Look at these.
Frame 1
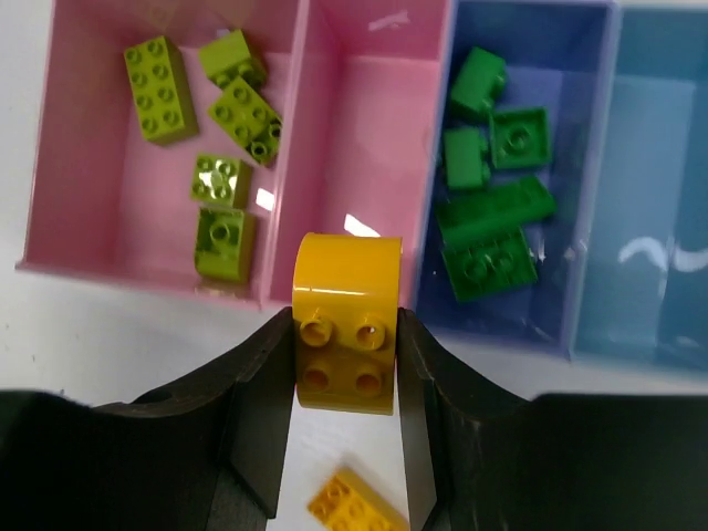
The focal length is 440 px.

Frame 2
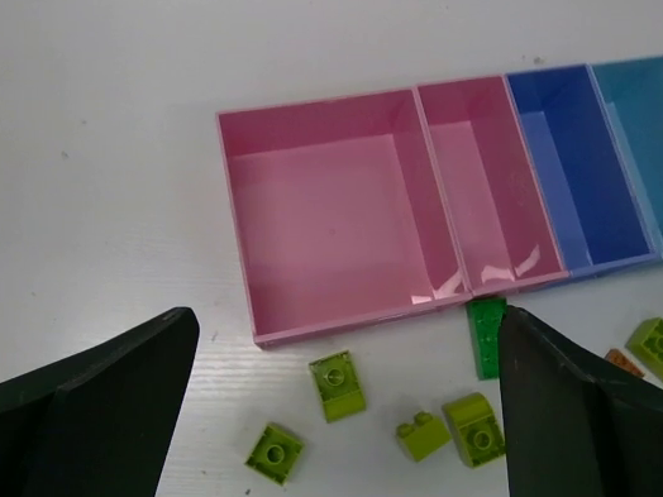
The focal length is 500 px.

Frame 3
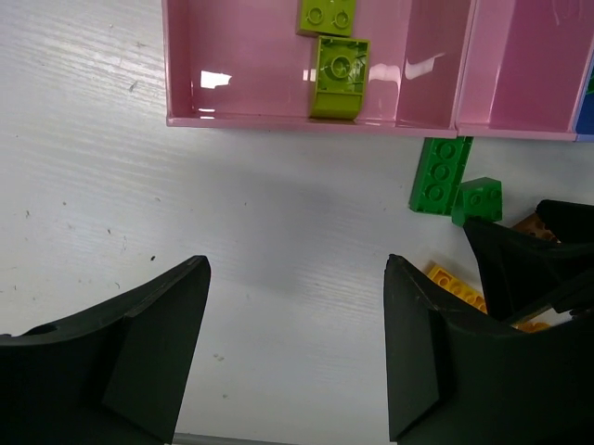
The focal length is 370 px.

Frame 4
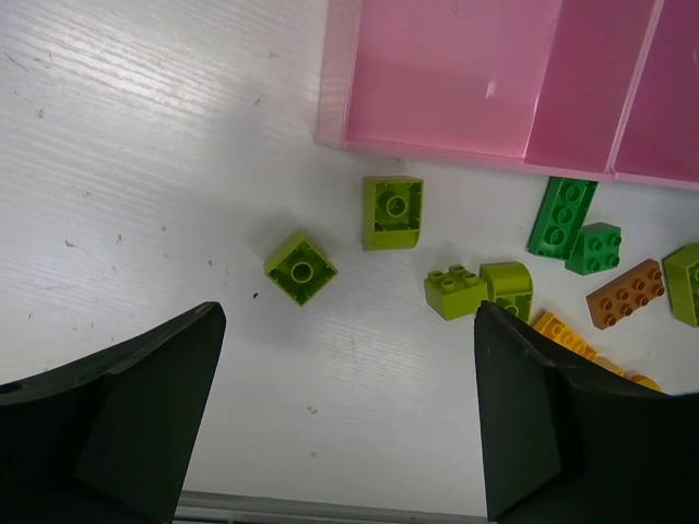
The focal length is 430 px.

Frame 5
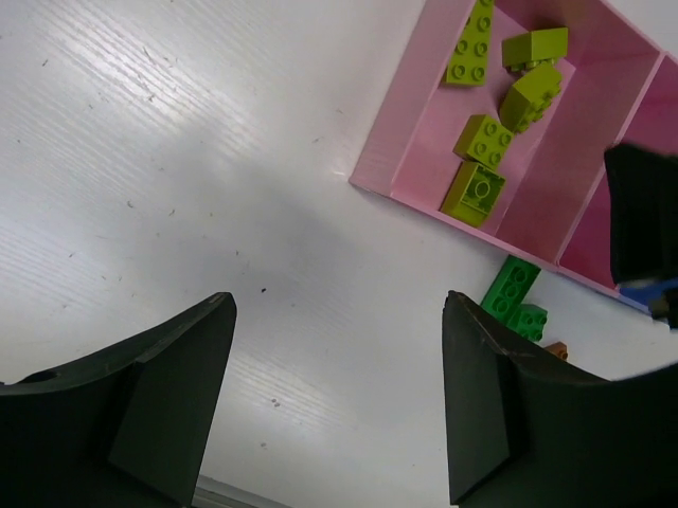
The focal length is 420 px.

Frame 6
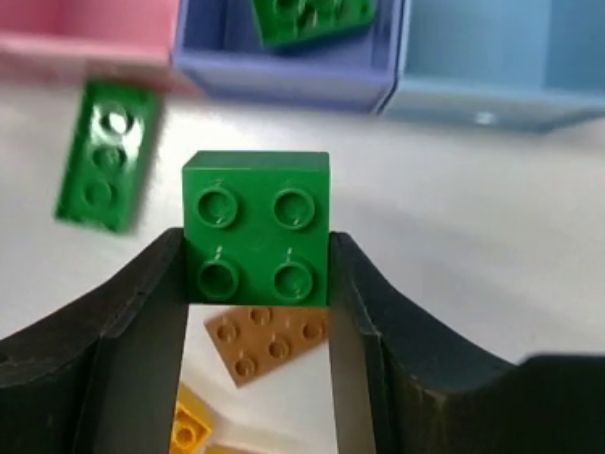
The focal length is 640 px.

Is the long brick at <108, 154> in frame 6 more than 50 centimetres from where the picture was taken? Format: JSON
{"estimate": false}
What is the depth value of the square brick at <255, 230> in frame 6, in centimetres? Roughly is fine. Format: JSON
{"estimate_cm": 14}
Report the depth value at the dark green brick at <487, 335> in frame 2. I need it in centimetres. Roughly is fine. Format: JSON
{"estimate_cm": 39}
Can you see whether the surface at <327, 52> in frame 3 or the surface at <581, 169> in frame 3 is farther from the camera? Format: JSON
{"estimate": "surface at <581, 169> in frame 3"}
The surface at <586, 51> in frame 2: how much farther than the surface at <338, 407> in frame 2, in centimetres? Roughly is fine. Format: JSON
{"estimate_cm": 13}
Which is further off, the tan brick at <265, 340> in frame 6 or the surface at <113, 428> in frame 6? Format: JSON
{"estimate": "tan brick at <265, 340> in frame 6"}
